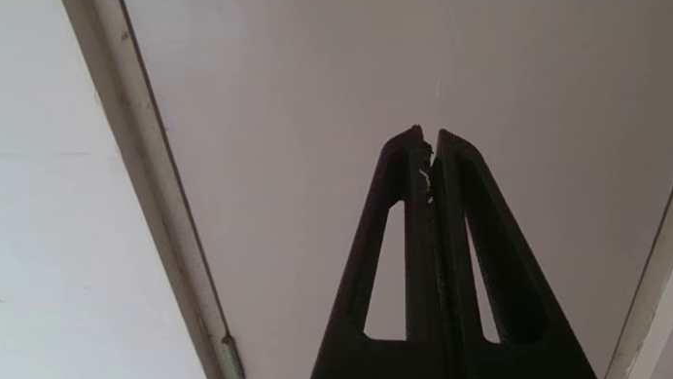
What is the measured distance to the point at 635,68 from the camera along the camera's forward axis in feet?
1.73

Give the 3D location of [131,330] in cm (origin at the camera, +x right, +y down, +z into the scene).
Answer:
(-24.6, 17.0, 77.7)

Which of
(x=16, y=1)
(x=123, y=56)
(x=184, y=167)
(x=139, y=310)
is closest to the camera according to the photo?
(x=16, y=1)

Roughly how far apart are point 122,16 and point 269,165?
19.0 centimetres

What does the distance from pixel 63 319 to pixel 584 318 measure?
0.63m

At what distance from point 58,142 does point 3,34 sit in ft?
0.36

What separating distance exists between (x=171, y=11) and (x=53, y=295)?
0.40 m

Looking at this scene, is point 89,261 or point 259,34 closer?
point 259,34

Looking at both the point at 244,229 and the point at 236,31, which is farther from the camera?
the point at 244,229

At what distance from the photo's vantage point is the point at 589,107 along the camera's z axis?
0.56 m

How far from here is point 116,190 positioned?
2.033ft

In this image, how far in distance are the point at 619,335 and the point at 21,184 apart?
70.8 cm

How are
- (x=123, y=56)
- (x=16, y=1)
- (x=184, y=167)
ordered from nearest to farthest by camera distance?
1. (x=16, y=1)
2. (x=123, y=56)
3. (x=184, y=167)

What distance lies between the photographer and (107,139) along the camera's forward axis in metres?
0.58

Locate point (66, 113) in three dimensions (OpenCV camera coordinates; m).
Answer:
(-0.235, -0.067, 0.562)

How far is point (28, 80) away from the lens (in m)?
0.54

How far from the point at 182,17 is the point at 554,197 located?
39.5cm

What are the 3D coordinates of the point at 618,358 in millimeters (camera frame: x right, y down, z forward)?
(372, 222, 811)

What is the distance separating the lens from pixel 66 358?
827 mm

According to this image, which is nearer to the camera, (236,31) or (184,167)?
(236,31)

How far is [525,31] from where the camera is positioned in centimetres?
51.1

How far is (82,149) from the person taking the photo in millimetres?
588

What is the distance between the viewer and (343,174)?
2.052ft
